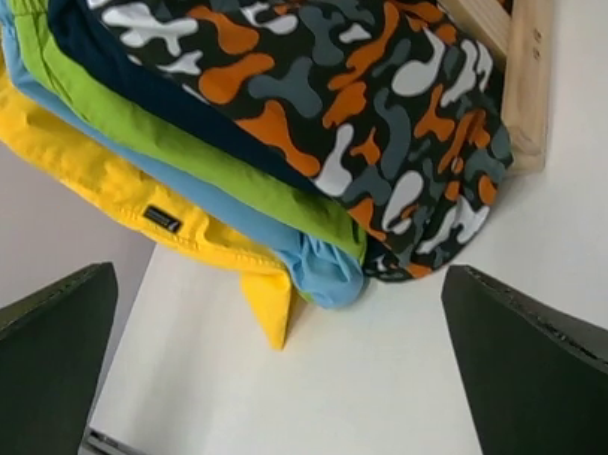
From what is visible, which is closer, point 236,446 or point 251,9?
point 251,9

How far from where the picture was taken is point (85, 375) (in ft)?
0.442

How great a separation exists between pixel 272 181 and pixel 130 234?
1.927ft

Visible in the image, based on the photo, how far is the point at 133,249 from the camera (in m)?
0.948

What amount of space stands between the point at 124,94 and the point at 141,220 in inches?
8.04

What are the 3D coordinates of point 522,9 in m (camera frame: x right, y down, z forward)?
(0.175, -0.176, 0.481)

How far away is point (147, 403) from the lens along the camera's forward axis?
2.501ft

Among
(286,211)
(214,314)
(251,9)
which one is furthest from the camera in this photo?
(214,314)

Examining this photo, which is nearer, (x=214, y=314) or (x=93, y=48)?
(x=93, y=48)

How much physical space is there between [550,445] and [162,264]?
2.629ft

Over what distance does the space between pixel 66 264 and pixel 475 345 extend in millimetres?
884

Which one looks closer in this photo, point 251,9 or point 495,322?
point 495,322

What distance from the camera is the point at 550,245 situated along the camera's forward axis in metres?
0.464

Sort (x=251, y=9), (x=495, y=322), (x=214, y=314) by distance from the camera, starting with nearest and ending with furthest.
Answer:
(x=495, y=322), (x=251, y=9), (x=214, y=314)

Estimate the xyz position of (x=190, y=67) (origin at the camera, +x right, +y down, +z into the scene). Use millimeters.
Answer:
(-69, -96, 353)

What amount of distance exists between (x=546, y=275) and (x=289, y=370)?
276 mm

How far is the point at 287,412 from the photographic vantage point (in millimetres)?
601

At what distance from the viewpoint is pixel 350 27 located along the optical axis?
38.3 centimetres

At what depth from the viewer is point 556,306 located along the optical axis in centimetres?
44.7

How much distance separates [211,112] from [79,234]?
1.972 ft

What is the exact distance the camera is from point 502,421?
0.123m

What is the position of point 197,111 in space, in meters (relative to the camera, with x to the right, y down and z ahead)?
(-0.076, -0.082, 0.414)

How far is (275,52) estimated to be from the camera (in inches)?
14.48
